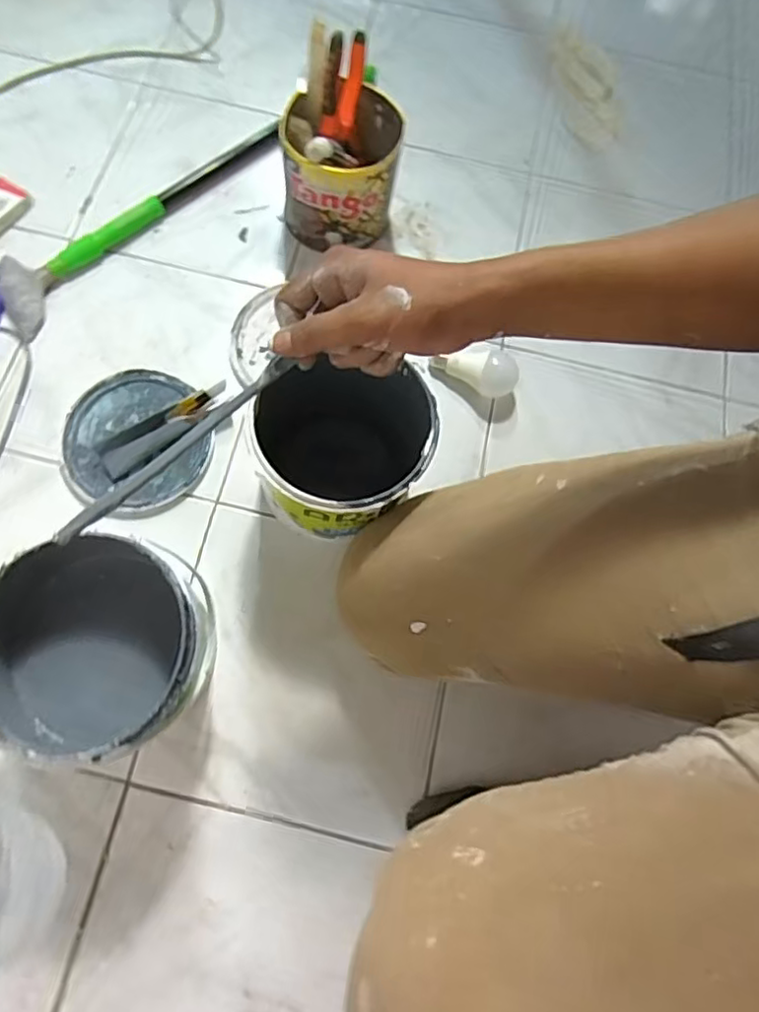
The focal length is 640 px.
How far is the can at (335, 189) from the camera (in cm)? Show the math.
Opposite edges: (365, 83), (365, 247)
Actual span across the line of sight ≈ 21.6 cm
Span in pixels = 247 − 83 = 164 px
Distance = focal length × actual span ÷ span in pixels = 640 × 21.6 ÷ 164 = 84.3 cm
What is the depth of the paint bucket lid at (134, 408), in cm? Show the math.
Opposite edges: (61, 443), (213, 443)
Actual span across the line of sight ≈ 18.5 cm
Span in pixels = 213 − 61 = 152 px
Distance = focal length × actual span ÷ span in pixels = 640 × 18.5 ÷ 152 = 77.9 cm
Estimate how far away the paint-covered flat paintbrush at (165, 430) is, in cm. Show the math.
Opposite edges: (99, 455), (225, 387)
Actual span across the line of sight ≈ 17.3 cm
Span in pixels = √((225 − 99)² + (455 − 387)²) = 143 px
Distance = focal length × actual span ÷ span in pixels = 640 × 17.3 ÷ 143 = 77.4 cm
